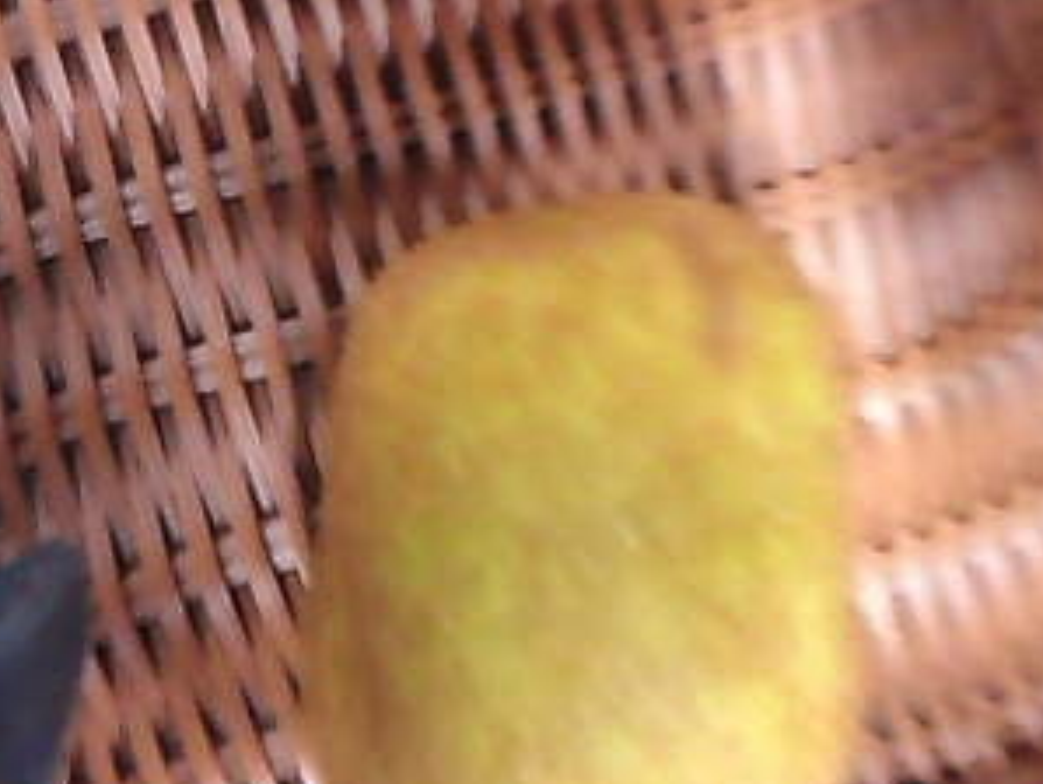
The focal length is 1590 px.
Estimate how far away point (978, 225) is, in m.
0.196
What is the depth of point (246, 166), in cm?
18.6
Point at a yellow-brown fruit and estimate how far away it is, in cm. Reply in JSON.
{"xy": [582, 561], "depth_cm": 13.7}
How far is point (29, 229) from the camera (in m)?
0.183
